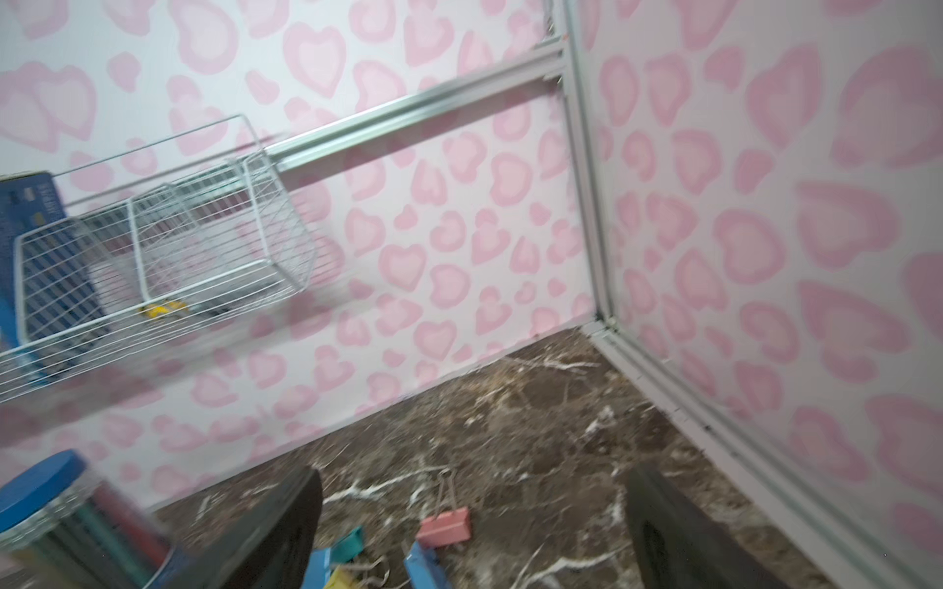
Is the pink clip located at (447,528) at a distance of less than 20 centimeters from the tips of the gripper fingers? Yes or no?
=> No
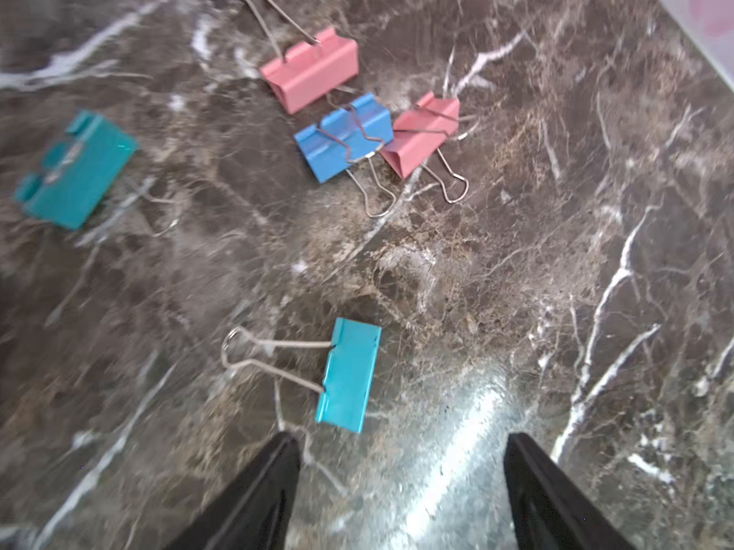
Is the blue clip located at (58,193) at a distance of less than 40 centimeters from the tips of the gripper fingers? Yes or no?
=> Yes
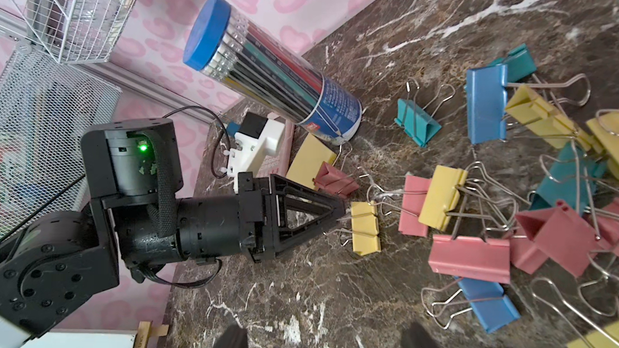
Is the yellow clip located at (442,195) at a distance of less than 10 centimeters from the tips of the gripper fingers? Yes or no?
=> No
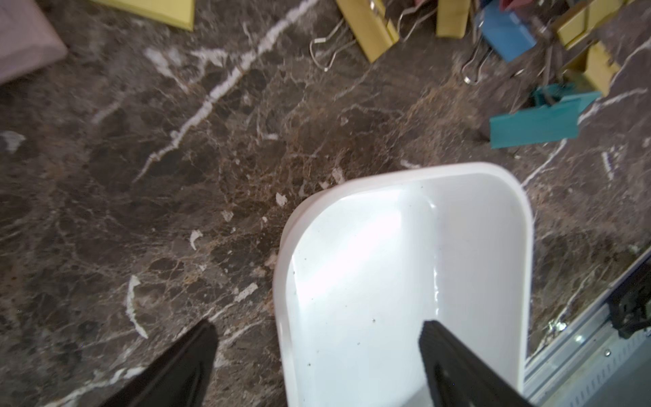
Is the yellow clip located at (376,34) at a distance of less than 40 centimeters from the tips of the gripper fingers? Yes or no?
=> Yes
